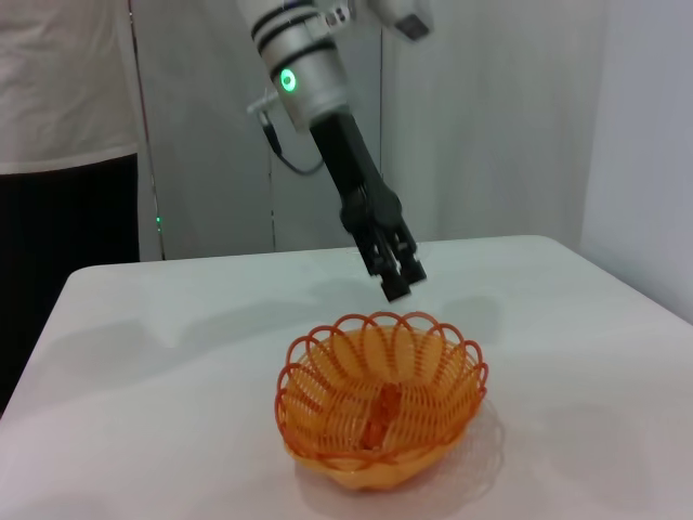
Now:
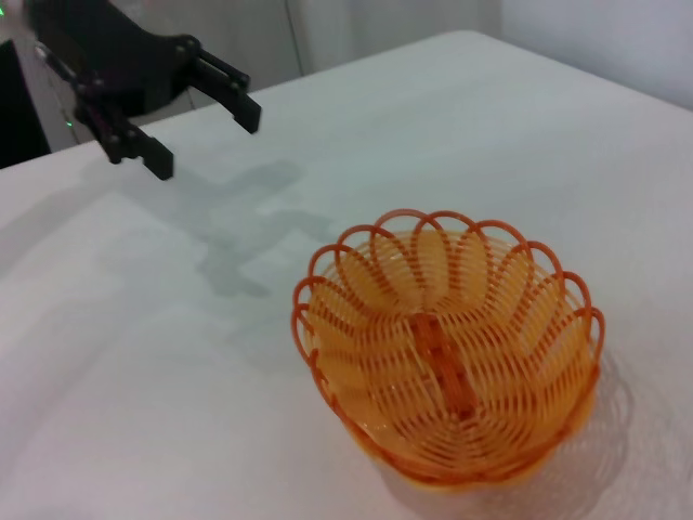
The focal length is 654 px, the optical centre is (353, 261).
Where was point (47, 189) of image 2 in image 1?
[135, 293]
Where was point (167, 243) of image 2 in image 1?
[229, 369]
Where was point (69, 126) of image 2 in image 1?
[160, 237]
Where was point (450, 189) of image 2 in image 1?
[504, 385]
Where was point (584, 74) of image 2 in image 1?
[649, 308]
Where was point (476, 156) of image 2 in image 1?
[534, 360]
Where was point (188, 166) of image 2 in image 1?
[265, 303]
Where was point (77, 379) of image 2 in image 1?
[117, 480]
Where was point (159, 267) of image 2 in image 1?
[217, 390]
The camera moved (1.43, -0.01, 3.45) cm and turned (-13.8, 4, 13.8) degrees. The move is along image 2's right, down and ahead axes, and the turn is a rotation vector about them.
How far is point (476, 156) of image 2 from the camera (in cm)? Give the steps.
In image 1: (534, 360)
Lens distortion: small
Without the rotation = (534, 360) rotated by (13.8, -4, -13.8) degrees = (485, 163)
Disparity in x = 485 - 476 = 9 px, too small to triangulate
Depth: about 58.0 cm
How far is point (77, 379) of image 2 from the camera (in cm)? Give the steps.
In image 1: (117, 480)
Lens distortion: small
Without the rotation = (117, 480) rotated by (13.8, -4, -13.8) degrees = (119, 372)
Disparity in x = 119 - 77 = 42 px
Pixels from centre = 119 - 353 = -234 px
Depth = (focal length * move right - pixels from centre * move ahead) / disparity = (654 * 1.43 - (-234) * 3.45) / 42 = (935.22 - (-807.3)) / 42 = 1742.52 / 42 = 41.5 cm
